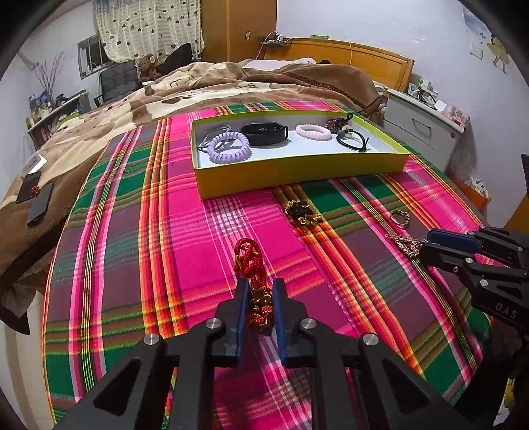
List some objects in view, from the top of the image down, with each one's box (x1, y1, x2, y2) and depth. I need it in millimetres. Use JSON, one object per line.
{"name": "yellow cardboard box", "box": [191, 110, 409, 199], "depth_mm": 170}
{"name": "black smart wristband", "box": [240, 122, 289, 147], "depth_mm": 271}
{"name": "pink coil hair tie", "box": [296, 124, 332, 141], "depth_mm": 298}
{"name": "black cord bracelet", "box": [336, 130, 369, 152], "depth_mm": 285}
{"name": "purple coil hair tie", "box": [208, 131, 250, 164], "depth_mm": 226}

